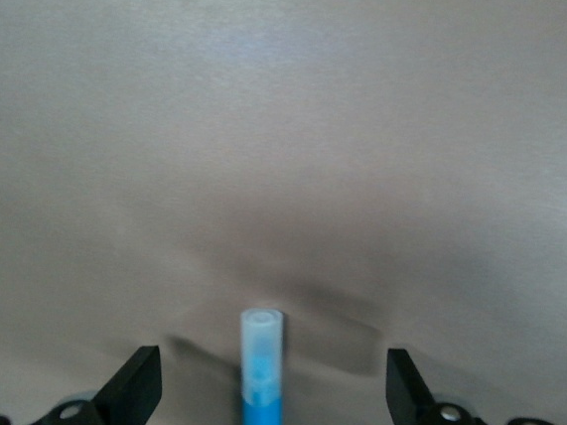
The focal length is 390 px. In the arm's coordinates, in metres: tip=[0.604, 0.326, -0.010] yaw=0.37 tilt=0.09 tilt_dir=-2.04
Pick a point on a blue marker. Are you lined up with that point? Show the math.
Blue marker: pixel (262, 325)
Spot straight below the gripper: (277, 357)
Offset right in the picture ≈ -0.004 m
Offset up in the picture ≈ 0.021 m
Picture right, in the arm's axes = (cos(yaw), sin(yaw)) = (cos(0.37), sin(0.37)) = (0.932, 0.362)
Picture up, in the arm's axes = (-sin(yaw), cos(yaw)) = (-0.362, 0.932)
Move = offset right · picture right + offset up · picture up = -0.004 · (0.932, 0.362) + 0.021 · (-0.362, 0.932) = (-0.011, 0.018) m
Target = tip + move = (0.604, 0.326) + (-0.011, 0.018) = (0.593, 0.344) m
Distance to move = √((-0.011)² + 0.018²) = 0.021 m
Lined up (within 0.02 m)? 0.021 ≥ 0.02, so no
